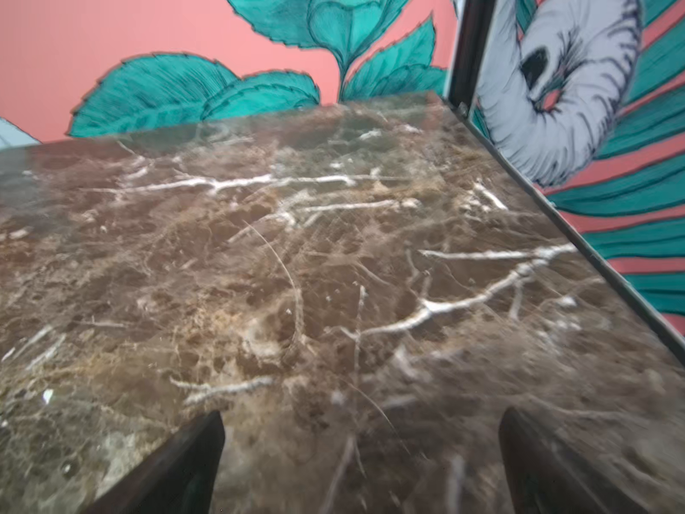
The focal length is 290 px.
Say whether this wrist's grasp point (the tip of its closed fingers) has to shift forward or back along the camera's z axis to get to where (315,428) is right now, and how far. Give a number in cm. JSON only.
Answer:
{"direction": "forward", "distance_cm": 5.1}

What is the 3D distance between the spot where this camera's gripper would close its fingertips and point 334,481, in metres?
0.058

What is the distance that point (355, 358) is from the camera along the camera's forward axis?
166 millimetres

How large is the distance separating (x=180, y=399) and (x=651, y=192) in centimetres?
36.0

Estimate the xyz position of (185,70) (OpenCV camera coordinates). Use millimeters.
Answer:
(-200, -221, 384)

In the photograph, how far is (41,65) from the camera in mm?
366

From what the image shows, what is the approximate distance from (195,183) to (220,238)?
82mm

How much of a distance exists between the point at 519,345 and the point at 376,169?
7.39 inches

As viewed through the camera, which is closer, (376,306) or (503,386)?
(503,386)

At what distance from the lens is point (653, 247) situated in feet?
0.722

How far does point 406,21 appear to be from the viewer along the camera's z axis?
0.380 meters

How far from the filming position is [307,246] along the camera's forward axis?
0.223 m

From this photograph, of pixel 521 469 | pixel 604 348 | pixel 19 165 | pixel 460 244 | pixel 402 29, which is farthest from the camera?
pixel 402 29

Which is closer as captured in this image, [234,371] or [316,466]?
[316,466]

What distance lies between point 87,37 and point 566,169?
55.5cm

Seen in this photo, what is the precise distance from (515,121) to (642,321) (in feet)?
0.885

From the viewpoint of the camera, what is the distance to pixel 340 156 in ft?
0.983

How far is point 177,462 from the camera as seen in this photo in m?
0.079

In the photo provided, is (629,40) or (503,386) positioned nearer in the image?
(503,386)

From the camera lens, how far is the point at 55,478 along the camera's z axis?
14.0 cm

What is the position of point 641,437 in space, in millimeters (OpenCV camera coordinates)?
(147, 82, 133)

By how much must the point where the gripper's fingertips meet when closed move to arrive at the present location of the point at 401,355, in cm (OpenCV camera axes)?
(2.9, 0.1, 7.2)

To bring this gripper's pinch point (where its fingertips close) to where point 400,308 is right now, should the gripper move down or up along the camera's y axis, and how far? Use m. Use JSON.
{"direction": "up", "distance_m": 0.022}

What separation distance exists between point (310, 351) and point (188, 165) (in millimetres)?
234

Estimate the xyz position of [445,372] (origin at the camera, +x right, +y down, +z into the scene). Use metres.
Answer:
(0.058, 0.061, 0.158)

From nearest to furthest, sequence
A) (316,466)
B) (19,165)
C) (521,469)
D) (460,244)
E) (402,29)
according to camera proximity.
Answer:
(521,469), (316,466), (460,244), (19,165), (402,29)

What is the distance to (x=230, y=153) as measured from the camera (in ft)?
1.023
